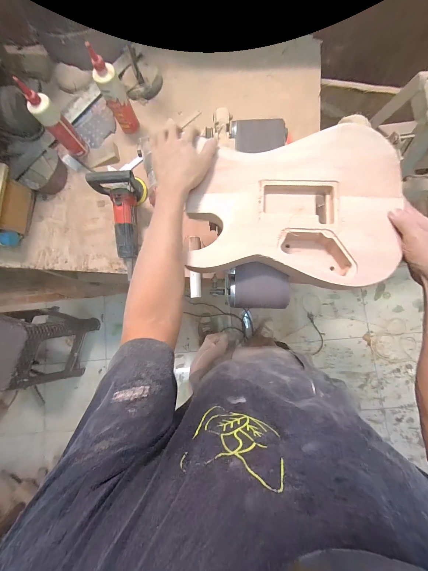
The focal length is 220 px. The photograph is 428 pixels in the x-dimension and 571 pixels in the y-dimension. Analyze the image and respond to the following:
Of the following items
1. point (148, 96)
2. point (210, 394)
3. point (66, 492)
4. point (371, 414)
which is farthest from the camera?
point (371, 414)

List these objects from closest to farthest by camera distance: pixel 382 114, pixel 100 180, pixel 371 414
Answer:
1. pixel 100 180
2. pixel 382 114
3. pixel 371 414

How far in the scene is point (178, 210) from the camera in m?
0.365

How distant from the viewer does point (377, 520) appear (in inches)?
6.16

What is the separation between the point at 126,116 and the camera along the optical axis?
721 millimetres

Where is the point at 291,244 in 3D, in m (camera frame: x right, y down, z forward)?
(0.146, -0.077, 0.423)

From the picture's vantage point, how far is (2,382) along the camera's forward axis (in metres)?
0.941

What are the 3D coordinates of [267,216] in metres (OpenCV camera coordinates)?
(0.094, -0.123, 0.398)

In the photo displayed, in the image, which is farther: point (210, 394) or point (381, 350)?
point (381, 350)

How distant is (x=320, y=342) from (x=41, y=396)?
1.688 meters

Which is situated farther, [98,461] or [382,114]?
[382,114]

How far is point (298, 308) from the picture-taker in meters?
1.339

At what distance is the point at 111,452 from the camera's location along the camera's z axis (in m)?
0.185

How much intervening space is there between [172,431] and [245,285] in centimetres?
27.3

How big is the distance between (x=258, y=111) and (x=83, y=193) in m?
0.659

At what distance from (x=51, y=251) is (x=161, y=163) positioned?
58.3cm

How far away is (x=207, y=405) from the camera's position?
0.265 metres

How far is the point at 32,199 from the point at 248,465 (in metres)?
0.980

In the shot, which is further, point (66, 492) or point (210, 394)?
point (210, 394)

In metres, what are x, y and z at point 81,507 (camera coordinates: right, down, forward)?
(-0.087, 0.146, 0.148)

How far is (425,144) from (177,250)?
2.470 feet

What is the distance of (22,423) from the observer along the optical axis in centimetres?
136.0

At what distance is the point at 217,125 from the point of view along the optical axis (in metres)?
0.489
